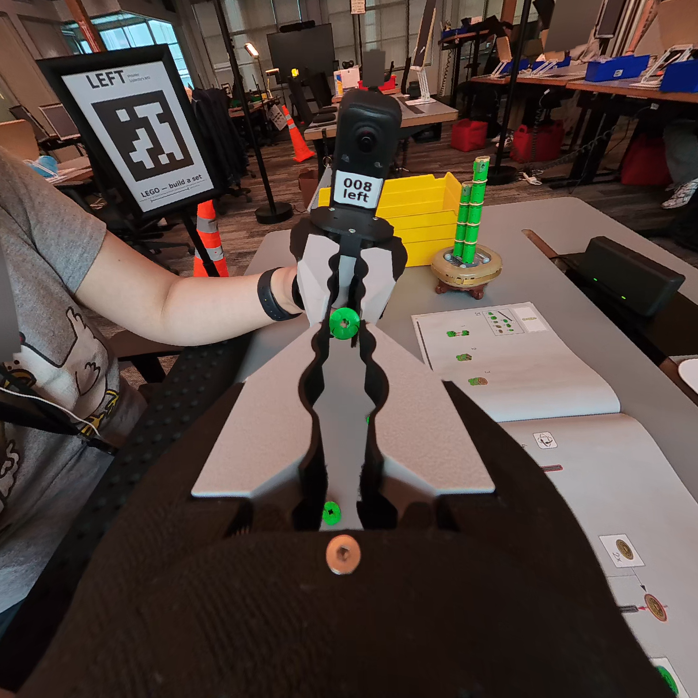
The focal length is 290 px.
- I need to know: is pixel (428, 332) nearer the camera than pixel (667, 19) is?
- Yes
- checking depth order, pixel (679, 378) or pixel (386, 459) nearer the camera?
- Pixel (386, 459)
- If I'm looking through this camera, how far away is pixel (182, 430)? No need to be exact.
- Approximately 32 cm
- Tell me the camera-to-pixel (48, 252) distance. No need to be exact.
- Approximately 32 cm
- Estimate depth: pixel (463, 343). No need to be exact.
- Approximately 39 cm
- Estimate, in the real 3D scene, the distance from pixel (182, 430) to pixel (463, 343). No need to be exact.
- Approximately 35 cm
